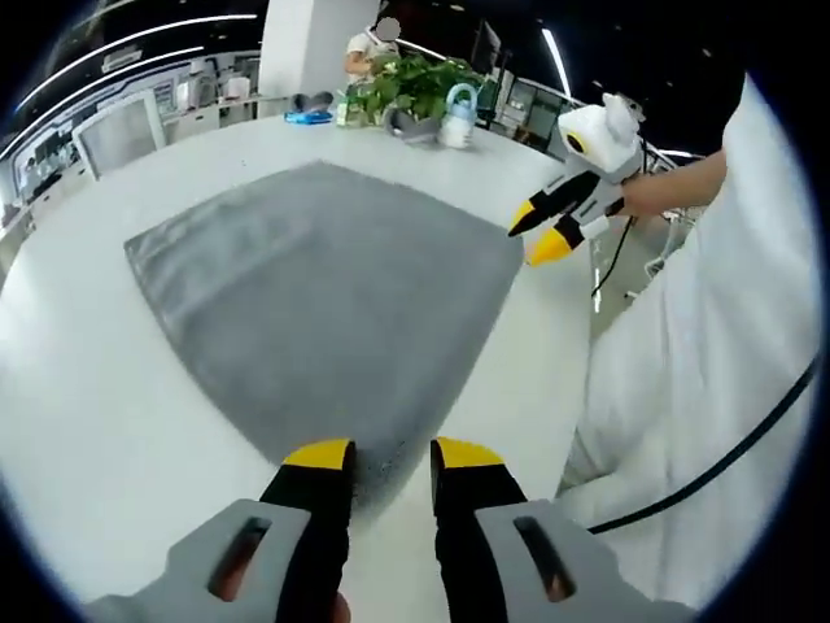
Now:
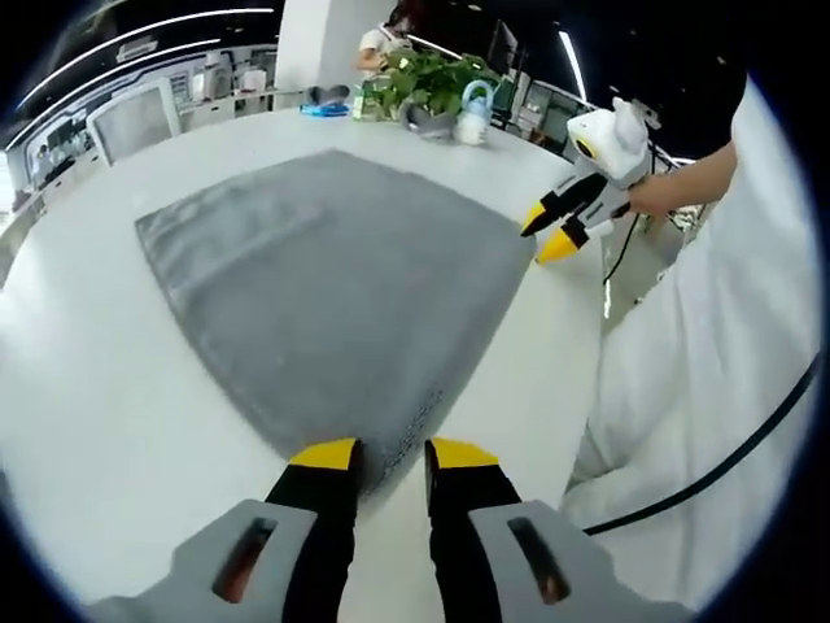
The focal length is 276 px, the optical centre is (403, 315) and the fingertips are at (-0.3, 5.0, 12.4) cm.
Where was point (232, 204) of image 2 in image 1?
[222, 222]
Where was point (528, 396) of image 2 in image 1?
[519, 405]
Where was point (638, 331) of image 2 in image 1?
[627, 337]
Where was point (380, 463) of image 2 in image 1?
[376, 472]
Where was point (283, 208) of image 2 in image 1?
[273, 225]
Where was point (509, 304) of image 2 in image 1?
[499, 311]
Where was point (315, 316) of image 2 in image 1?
[310, 336]
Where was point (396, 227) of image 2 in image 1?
[385, 242]
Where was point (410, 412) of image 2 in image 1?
[405, 422]
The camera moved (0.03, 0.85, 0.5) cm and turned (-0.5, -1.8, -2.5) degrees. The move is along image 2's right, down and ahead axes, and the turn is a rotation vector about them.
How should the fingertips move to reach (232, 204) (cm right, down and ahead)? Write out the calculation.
In image 1: (222, 222)
Lens distortion: too large to triangulate
Depth ≈ 23.1 cm
Right of the camera ≈ -17.9 cm
Down from the camera ≈ -11.7 cm
Offset = (right, down, depth) − fingertips = (-17.9, -11.7, 23.1) − (-0.3, 5.0, 12.4) = (-17.6, -16.7, 10.7) cm
Is that point where the fingertips would close? no
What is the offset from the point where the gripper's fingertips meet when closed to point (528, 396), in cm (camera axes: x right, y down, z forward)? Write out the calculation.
In image 1: (519, 405)
Lens distortion: too large to triangulate
Depth ≈ 15.9 cm
Right of the camera ≈ 8.0 cm
Down from the camera ≈ 5.2 cm
Offset = (right, down, depth) − fingertips = (8.0, 5.2, 15.9) − (-0.3, 5.0, 12.4) = (8.3, 0.2, 3.5) cm
Is that point where the fingertips would close? no
